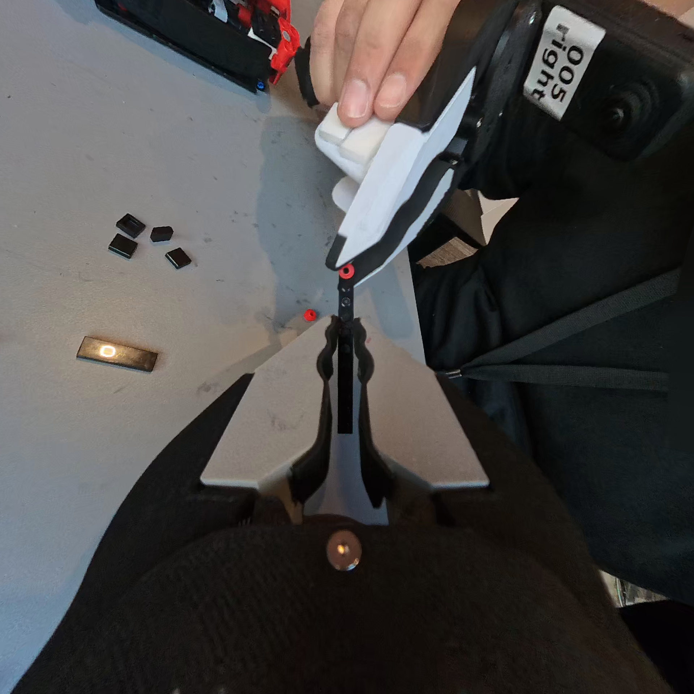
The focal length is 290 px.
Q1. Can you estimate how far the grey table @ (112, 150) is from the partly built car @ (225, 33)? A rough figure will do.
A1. 11 cm

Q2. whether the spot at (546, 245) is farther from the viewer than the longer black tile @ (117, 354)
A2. yes

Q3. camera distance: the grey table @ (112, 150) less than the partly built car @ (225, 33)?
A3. yes

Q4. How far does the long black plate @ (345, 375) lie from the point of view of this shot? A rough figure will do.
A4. 15 cm

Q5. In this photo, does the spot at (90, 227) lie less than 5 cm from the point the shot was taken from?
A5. no

